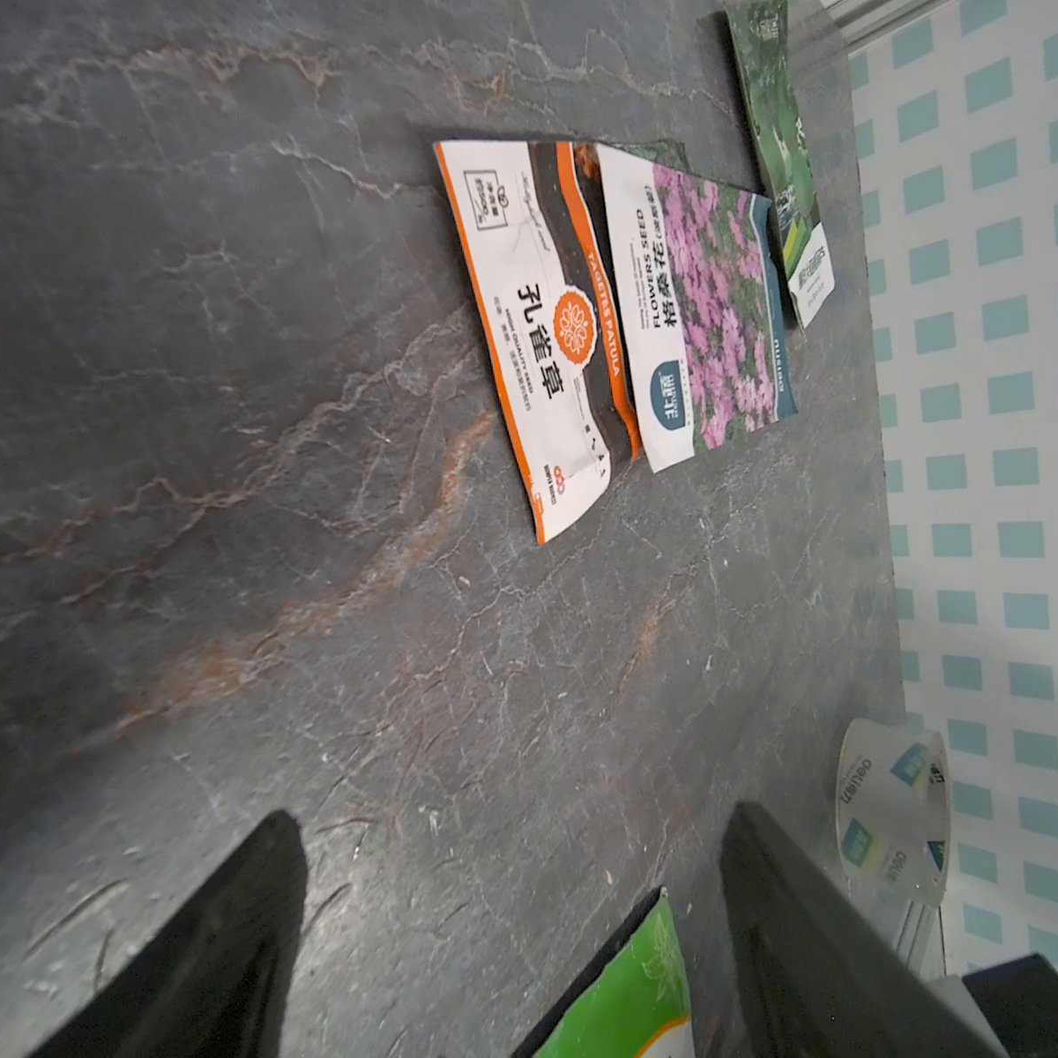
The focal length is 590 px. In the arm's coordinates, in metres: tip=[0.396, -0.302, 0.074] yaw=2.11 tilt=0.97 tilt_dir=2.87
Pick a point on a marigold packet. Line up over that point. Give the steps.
Marigold packet: at (511, 182)
Going straight down, the gripper lands at: (326, 775)
Gap right in the image ≈ 0.048 m
Gap up in the image ≈ 0.156 m
Image right, in the arm's axes = (cos(yaw), sin(yaw)) = (cos(2.11), sin(2.11)) = (-0.513, 0.858)
Image up, in the arm's axes = (-sin(yaw), cos(yaw)) = (-0.858, -0.513)
Move = gap right × image right + gap up × image up = 0.048 × (-0.513, 0.858) + 0.156 × (-0.858, -0.513) = (-0.158, -0.039) m
Goal = tip + move = (0.396, -0.302) + (-0.158, -0.039) = (0.238, -0.341) m
Distance to move = √((-0.158)² + (-0.039)²) = 0.163 m
Lined up before the move (within 0.02 m)? 0.163 ≥ 0.02, so no
